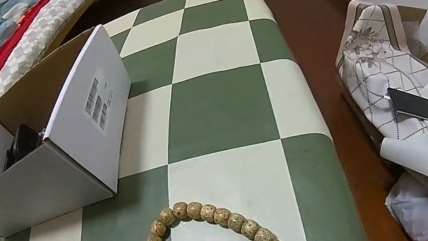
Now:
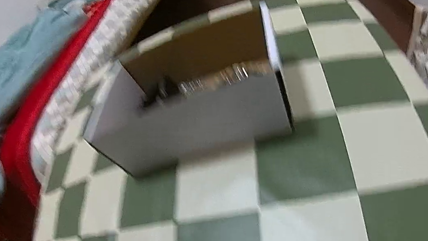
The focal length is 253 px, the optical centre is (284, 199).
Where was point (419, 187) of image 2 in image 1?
out of view
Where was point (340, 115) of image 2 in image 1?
[171, 168]
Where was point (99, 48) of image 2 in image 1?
[15, 66]
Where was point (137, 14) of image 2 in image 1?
[60, 23]
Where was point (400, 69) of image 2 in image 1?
[278, 83]
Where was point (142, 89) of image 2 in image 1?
[13, 133]
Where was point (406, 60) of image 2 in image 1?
[292, 68]
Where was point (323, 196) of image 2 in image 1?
out of view
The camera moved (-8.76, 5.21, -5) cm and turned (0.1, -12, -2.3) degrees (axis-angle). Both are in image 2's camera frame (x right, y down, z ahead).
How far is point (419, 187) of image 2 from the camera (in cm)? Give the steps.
In image 1: out of view, so can't triangulate
Depth ≈ 17.4 cm
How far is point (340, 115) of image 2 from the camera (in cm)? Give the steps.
In image 1: (171, 168)
Lens distortion: too large to triangulate
Depth ≈ 21.0 cm
